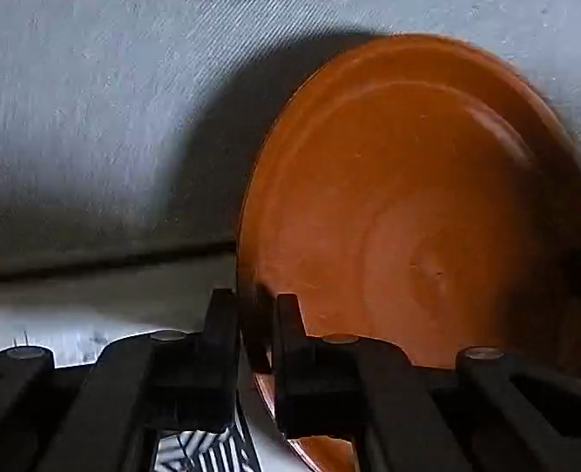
Of the spot at pixel (369, 376) and the spot at pixel (495, 165), the one with the larger depth is the spot at pixel (495, 165).
Of the spot at pixel (84, 410) and the spot at pixel (17, 264), the one with the larger depth is the spot at pixel (17, 264).
Of the spot at pixel (100, 434) and the spot at pixel (104, 76), the one with the larger depth is the spot at pixel (104, 76).
